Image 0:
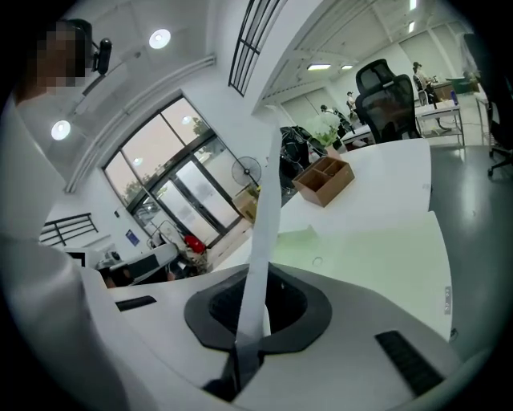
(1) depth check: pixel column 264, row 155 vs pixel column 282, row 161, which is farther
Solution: Pixel column 264, row 155.
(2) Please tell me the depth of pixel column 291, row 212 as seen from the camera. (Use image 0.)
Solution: 0.56 meters.
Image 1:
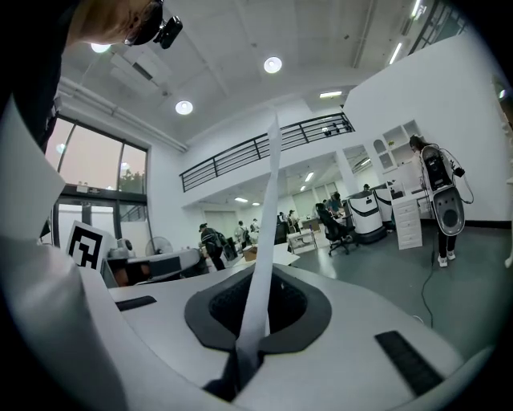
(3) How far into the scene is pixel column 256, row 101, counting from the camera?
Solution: 3.49 meters.
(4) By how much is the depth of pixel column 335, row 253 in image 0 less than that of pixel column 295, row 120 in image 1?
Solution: 3.19 meters.
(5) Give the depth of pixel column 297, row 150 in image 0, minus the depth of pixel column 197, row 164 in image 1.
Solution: -1.92 meters.
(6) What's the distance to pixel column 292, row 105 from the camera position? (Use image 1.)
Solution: 3.52 meters.
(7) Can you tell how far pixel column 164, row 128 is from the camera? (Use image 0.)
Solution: 2.66 meters.
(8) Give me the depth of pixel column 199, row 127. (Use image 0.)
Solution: 3.00 meters.
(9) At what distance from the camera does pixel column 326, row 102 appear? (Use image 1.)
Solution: 4.25 meters.
